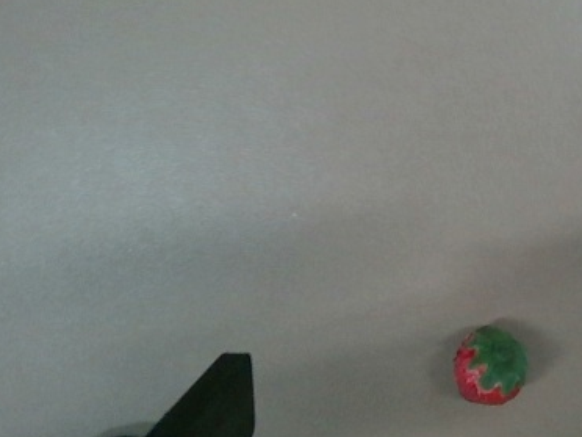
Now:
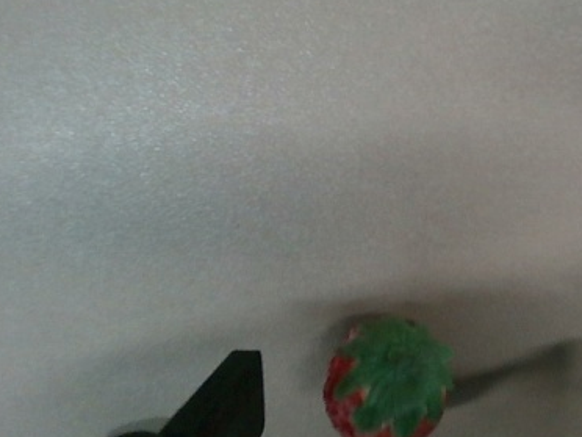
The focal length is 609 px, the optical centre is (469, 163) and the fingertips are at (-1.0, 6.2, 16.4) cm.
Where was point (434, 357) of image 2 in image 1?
[520, 351]
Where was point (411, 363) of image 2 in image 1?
[508, 352]
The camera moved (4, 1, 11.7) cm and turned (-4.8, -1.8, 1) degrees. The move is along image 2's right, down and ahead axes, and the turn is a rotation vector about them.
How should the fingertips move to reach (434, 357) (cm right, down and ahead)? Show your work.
Same point in image 1: (520, 351)
Lens distortion: small
With the camera's turn undone = (520, 351) rotated by (4.8, 1.8, -1) degrees = (541, 296)
Parallax in x = 541 - 434 = 107 px
Pixels from centre = 541 - 469 = 72 px
Depth = (focal length · move right - pixels from centre · move ahead) / parallax = (609 · 4 - 72 · 11.7) / 107 = (2436 - 842.4) / 107 = 1593.6 / 107 = 14.9 cm
Right of the camera = (x - centre x) · depth / focal length = (434 - 469) · 14.9 / 609 = -0.9 cm
Down from the camera = (y - centre y) · depth / focal length = (357 - 163) · 14.9 / 609 = 4.7 cm
From the fingertips = (right, down, depth) - fingertips = (-0.9, 4.7, 14.9) - (-1.0, 6.2, 16.4) = (0.1, -1.5, -1.5) cm
Would the fingertips close on that exact spot? maybe
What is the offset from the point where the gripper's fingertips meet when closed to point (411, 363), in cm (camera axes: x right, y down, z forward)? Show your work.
Same point in image 1: (508, 352)
Lens distortion: small
With the camera's turn undone = (508, 352) rotated by (4.8, 1.8, -1) degrees = (529, 297)
Parallax in x = 529 - 411 = 118 px
Pixels from centre = 529 - 469 = 60 px
Depth = (focal length · move right - pixels from centre · move ahead) / parallax = (609 · 4 - 60 · 11.7) / 118 = (2436 - 702) / 118 = 1734 / 118 = 14.7 cm
Right of the camera = (x - centre x) · depth / focal length = (411 - 469) · 14.7 / 609 = -1.4 cm
Down from the camera = (y - centre y) · depth / focal length = (363 - 163) · 14.7 / 609 = 4.8 cm
From the fingertips = (right, down, depth) - fingertips = (-1.4, 4.8, 14.7) - (-1.0, 6.2, 16.4) = (-0.4, -1.4, -1.7) cm
Would the fingertips close on that exact spot? maybe
